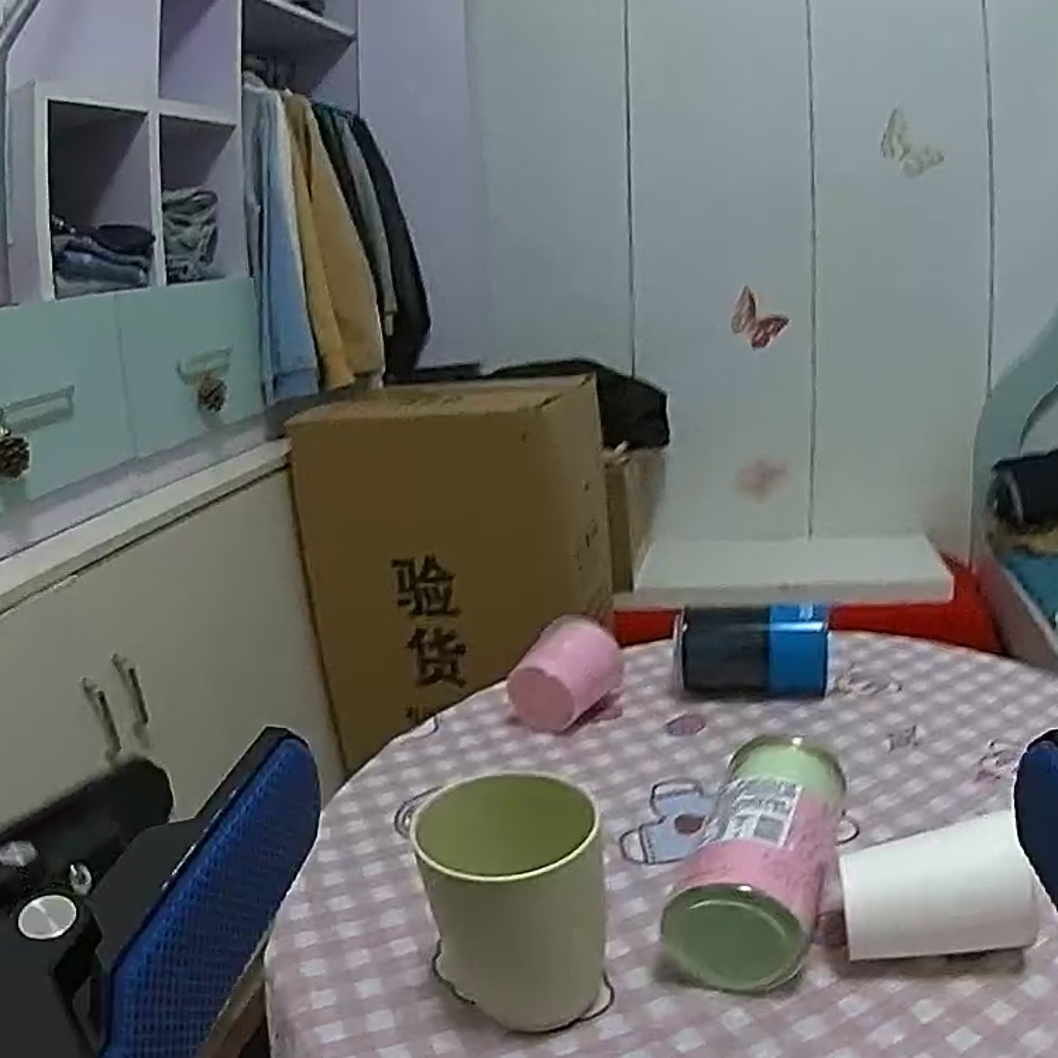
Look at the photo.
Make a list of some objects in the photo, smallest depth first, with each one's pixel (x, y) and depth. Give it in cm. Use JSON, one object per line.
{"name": "white cup", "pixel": [971, 886], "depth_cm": 34.5}
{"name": "pink and green can", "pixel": [739, 914], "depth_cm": 34.6}
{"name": "green cup", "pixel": [511, 872], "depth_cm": 37.2}
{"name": "pink cup", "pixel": [576, 663], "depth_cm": 61.1}
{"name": "black and blue can", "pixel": [780, 649], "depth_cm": 62.0}
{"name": "brown cardboard box", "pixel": [442, 528], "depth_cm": 129.3}
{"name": "hanging clothes", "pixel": [289, 357], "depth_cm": 138.4}
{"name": "hanging clothes", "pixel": [342, 301], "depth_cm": 146.6}
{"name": "hanging clothes", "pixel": [335, 134], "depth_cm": 154.3}
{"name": "black bag", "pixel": [632, 411], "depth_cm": 176.6}
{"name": "hanging clothes", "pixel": [408, 337], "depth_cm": 177.3}
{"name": "brown cardboard box", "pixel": [632, 477], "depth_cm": 177.6}

